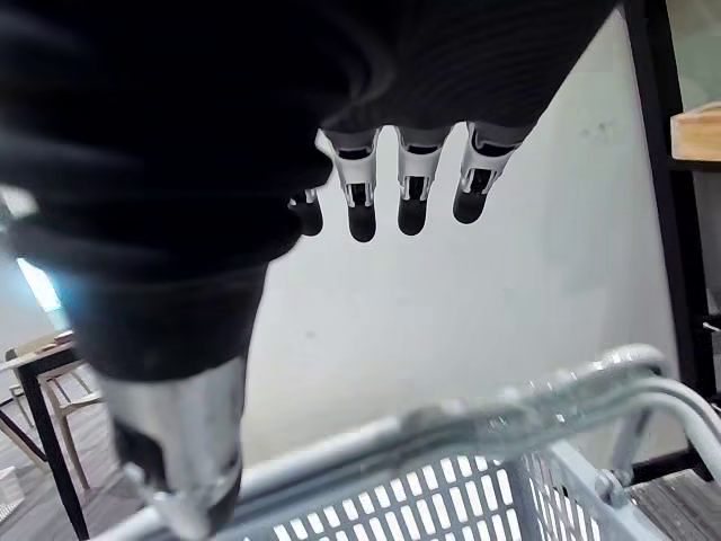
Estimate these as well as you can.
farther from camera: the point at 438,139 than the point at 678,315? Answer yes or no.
no

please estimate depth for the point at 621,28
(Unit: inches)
18.0

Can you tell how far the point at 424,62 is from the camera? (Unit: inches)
2.5

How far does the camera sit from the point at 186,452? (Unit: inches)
2.9

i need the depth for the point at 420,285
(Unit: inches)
21.0

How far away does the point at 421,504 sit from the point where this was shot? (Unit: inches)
11.3

